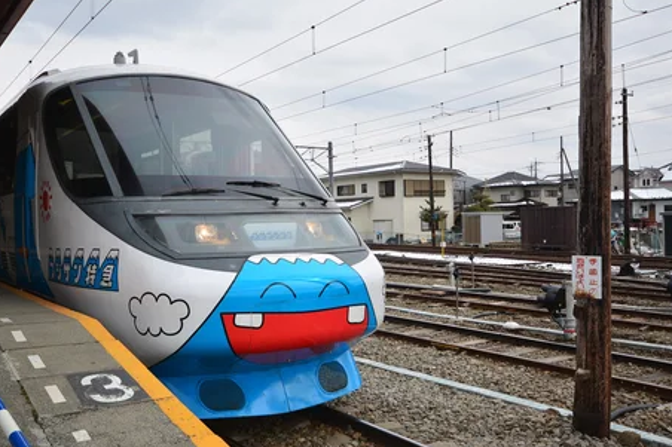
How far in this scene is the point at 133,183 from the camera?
4604 millimetres

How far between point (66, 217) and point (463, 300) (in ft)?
31.2

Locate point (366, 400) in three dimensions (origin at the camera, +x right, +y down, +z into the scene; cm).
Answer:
(28, 167, 593)

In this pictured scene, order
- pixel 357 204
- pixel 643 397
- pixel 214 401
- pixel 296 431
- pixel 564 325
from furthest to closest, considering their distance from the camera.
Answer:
pixel 357 204 → pixel 564 325 → pixel 643 397 → pixel 296 431 → pixel 214 401

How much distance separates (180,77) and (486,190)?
61828mm

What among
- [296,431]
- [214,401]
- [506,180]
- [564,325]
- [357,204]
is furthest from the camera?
[506,180]

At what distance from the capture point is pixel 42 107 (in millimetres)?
5342

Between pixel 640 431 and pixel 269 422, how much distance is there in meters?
3.14

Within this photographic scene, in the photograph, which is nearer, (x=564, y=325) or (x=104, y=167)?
(x=104, y=167)

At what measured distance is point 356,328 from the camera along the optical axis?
14.6ft

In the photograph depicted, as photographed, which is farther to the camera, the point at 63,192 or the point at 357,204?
the point at 357,204

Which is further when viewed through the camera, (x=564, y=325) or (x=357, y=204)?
(x=357, y=204)

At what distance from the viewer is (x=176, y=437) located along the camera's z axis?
301 cm

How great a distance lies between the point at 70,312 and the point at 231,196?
1.56 meters

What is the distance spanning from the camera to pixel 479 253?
2709cm

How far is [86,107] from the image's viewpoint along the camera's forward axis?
16.3ft

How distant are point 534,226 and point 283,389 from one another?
27.1 meters

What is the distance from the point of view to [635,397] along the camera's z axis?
6487 mm

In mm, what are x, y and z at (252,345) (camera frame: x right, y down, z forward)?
(-543, 785, 4002)

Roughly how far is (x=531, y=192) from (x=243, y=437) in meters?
61.8

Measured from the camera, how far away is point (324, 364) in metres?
4.71

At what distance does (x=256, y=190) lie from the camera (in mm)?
5081

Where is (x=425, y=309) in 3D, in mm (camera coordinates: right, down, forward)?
(1723, 1659, 12174)
